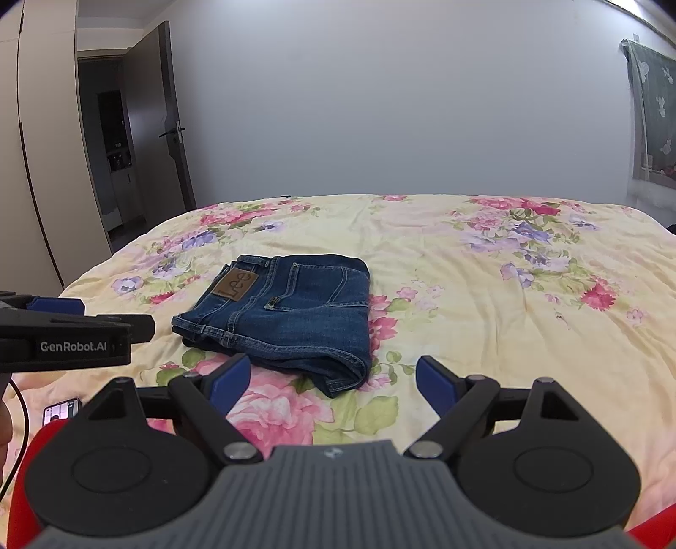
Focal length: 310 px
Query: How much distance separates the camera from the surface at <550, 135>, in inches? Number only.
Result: 57.4
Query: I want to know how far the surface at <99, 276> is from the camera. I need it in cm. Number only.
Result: 61.3
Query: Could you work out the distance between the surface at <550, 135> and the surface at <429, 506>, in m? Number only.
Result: 2.158
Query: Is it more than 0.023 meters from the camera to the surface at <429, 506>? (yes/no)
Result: Yes.
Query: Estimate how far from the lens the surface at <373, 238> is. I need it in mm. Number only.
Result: 672
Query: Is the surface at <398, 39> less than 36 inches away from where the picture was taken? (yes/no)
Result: No.
